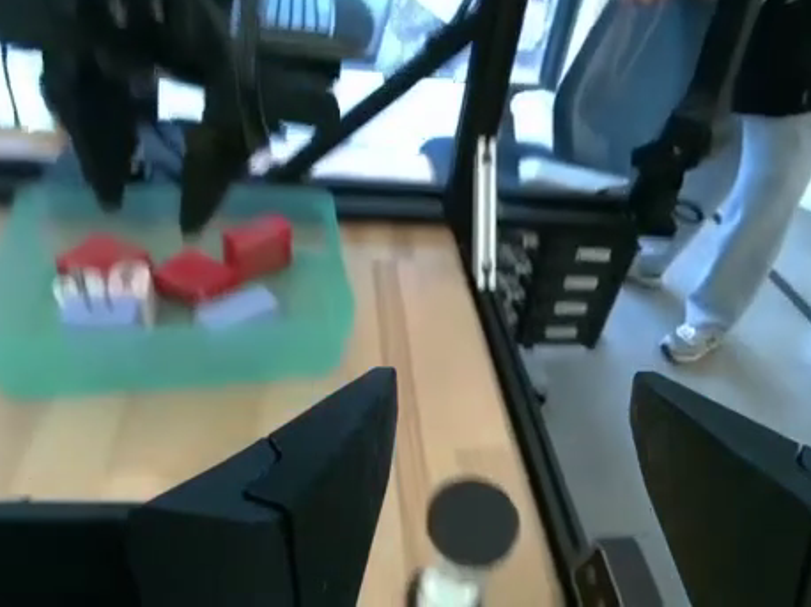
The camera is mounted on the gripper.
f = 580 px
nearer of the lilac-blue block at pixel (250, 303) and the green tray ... The green tray.
